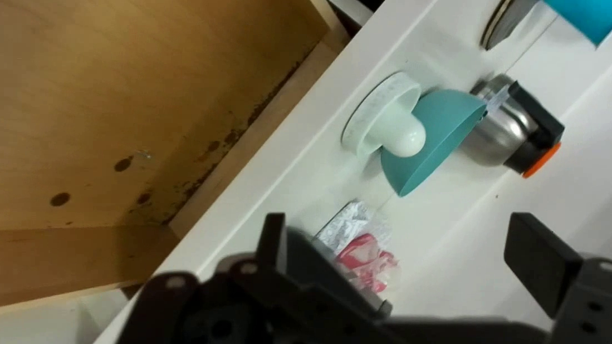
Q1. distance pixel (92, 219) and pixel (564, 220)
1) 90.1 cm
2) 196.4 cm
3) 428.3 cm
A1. 1

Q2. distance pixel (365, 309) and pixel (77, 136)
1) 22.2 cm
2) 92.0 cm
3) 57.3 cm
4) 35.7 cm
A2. 4

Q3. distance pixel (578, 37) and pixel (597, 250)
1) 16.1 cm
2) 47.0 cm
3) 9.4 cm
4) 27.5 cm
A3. 2

